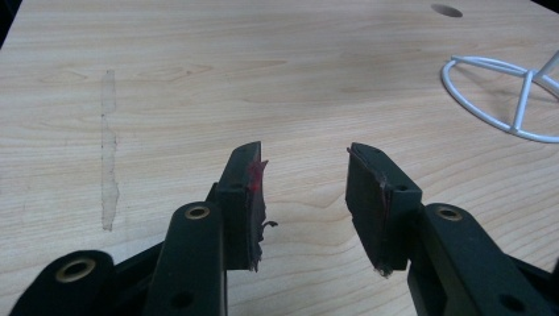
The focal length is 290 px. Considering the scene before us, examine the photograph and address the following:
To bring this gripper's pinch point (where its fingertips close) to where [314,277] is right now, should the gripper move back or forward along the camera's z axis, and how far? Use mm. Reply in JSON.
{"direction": "forward", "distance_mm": 33}

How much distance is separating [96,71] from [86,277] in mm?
231

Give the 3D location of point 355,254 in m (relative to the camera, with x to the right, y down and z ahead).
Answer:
(0.042, 0.053, 0.158)

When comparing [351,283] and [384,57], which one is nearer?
[351,283]

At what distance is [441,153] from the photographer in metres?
0.223

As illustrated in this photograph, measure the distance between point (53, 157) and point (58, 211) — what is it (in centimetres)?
4.2

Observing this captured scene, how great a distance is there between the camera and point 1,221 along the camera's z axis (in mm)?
144

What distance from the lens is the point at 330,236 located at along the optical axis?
0.536 ft

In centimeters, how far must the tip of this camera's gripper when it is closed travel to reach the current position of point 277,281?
6.3

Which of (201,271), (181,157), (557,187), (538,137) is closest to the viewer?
(201,271)

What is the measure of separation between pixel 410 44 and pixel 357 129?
0.192 metres

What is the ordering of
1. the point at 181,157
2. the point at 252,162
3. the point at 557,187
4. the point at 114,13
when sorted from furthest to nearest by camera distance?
the point at 114,13, the point at 557,187, the point at 181,157, the point at 252,162

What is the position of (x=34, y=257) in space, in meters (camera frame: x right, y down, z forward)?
(-0.117, 0.047, 0.135)

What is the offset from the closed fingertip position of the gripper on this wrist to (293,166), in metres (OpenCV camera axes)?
(0.000, -0.002, 0.080)

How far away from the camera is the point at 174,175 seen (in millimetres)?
176

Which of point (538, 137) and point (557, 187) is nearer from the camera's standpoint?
point (557, 187)

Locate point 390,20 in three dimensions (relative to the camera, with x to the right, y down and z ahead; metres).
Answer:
(0.151, -0.188, 0.387)

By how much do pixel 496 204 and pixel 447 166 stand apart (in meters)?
0.039

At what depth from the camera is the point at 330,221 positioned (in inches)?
6.66

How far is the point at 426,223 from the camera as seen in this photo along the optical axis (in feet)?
0.226

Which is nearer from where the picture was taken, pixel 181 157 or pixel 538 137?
pixel 181 157

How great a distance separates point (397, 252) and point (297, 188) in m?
0.105

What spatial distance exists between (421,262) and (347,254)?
0.090 m

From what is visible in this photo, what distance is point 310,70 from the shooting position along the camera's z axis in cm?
27.6

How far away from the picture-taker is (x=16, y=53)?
0.768 ft

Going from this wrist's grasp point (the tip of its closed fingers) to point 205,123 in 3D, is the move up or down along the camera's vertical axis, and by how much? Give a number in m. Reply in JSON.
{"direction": "up", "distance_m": 0.033}

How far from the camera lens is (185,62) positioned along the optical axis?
25.8 cm
